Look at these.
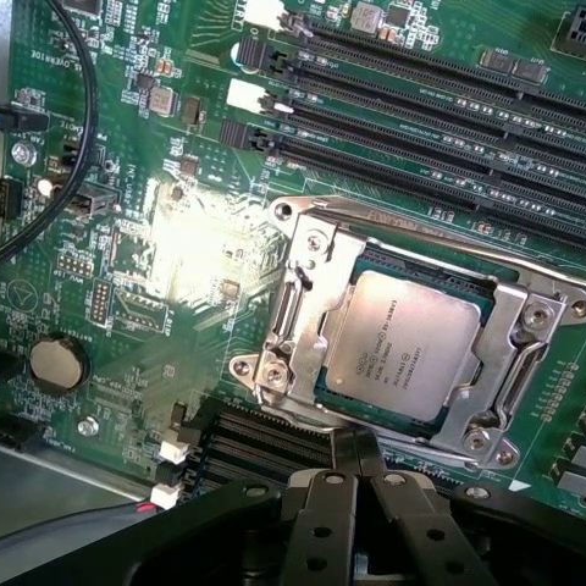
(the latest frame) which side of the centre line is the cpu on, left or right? right
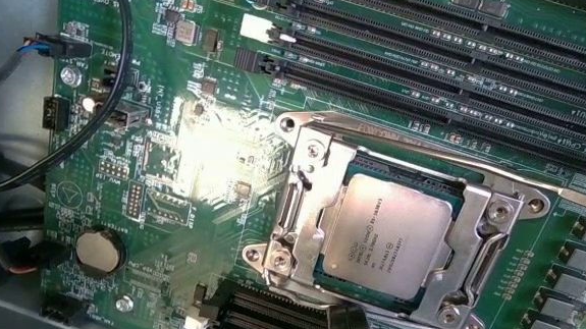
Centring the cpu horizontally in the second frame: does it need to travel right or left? left
